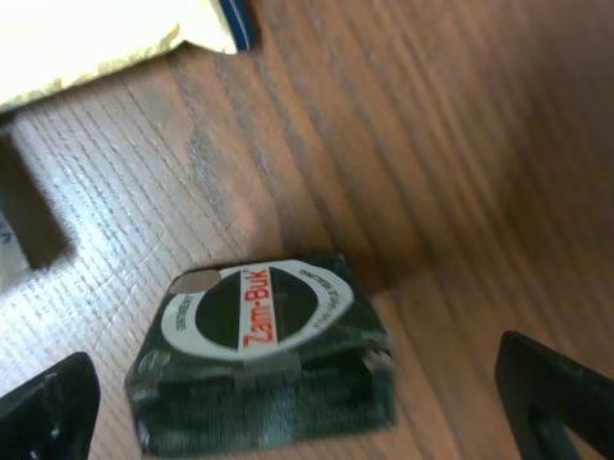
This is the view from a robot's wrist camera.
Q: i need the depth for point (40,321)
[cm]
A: 14.9
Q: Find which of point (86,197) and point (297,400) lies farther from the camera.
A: point (86,197)
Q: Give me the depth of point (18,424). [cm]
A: 6.6
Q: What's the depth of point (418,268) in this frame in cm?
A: 15.9
